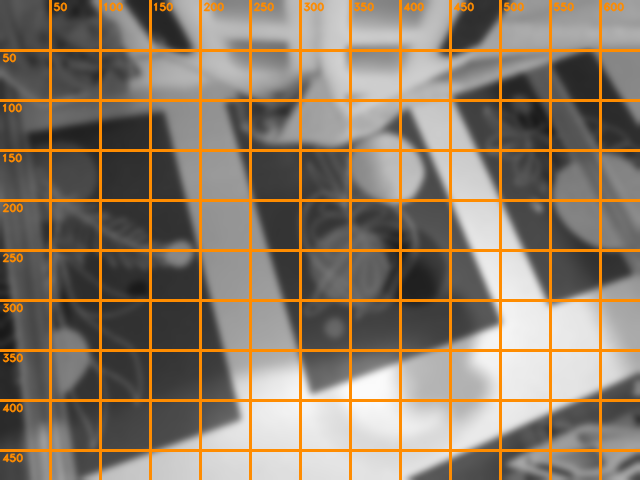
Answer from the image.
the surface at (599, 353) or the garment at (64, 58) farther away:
The surface at (599, 353).
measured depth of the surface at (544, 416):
74.9 centimeters.
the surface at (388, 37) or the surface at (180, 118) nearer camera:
The surface at (388, 37).
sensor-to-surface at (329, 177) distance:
82.3 centimeters.
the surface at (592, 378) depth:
78.8 centimeters.
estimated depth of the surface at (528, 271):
84.1 centimeters.
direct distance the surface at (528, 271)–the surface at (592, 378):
24.3 centimeters.
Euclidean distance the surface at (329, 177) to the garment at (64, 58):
49.8 centimeters.
